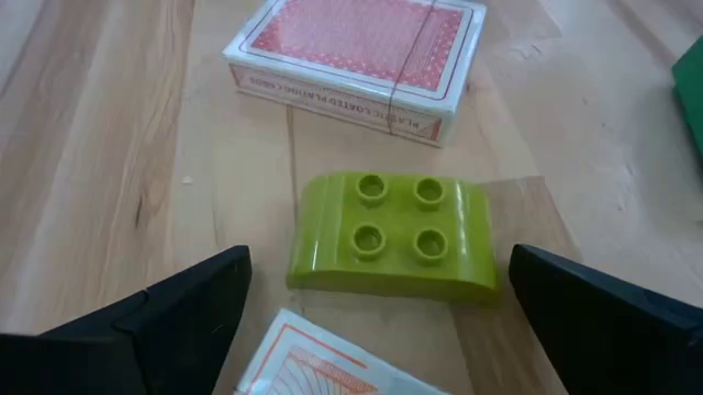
- the lime brick from gripper fingertips (inches): 0.6
- distance, fingertips to the red-backed card pack (inches): 3.0
